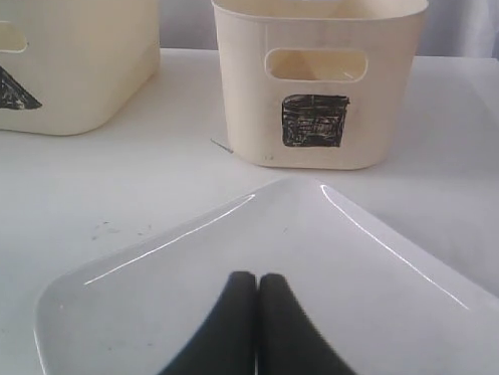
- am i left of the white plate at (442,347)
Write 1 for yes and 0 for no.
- 1
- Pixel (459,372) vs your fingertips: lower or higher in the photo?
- lower
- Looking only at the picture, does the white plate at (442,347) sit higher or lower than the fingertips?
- lower
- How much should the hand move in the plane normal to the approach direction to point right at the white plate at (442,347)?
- 11.5 cm to the right; 13.4 cm down
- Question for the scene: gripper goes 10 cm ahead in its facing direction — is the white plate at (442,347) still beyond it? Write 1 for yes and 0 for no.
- 1
